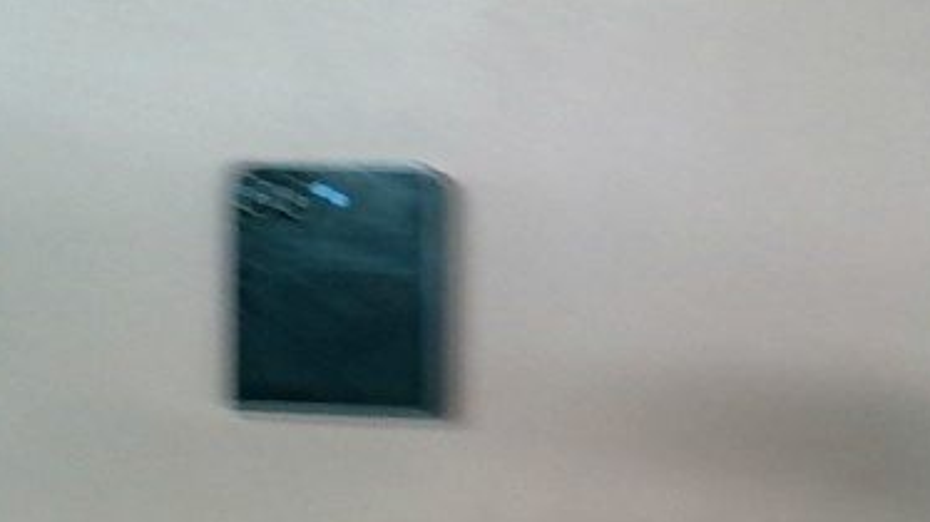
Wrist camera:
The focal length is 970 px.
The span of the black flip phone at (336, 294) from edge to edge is 7.9 cm.
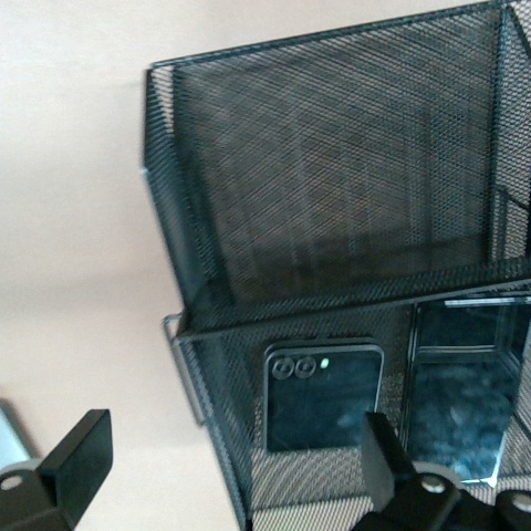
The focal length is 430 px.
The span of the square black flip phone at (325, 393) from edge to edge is 7.1 cm.
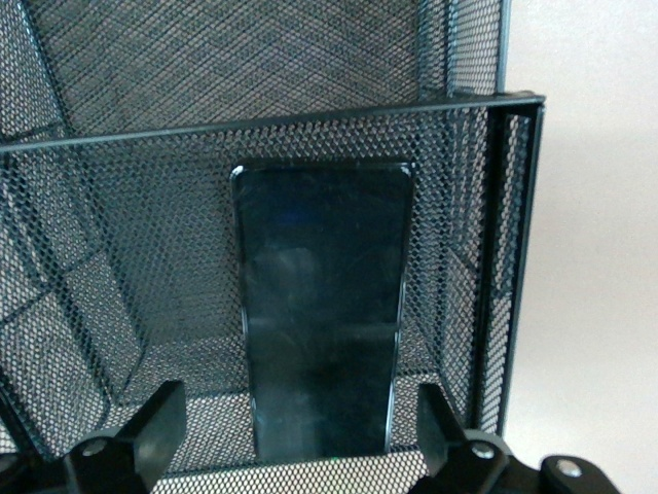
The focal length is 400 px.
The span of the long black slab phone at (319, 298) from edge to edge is 6.8 cm.
